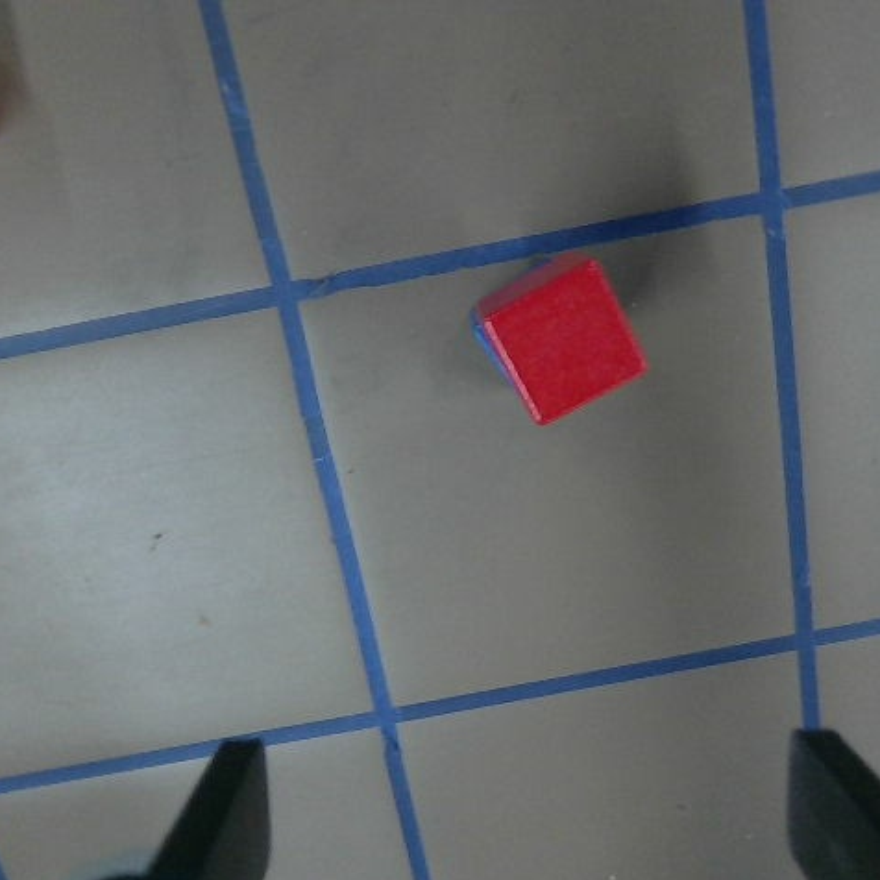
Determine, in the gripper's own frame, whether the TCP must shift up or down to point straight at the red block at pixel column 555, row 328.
Move the gripper up.
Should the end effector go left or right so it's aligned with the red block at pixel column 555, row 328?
It's right for the red block at pixel column 555, row 328.
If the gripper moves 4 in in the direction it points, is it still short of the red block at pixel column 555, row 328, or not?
Yes.
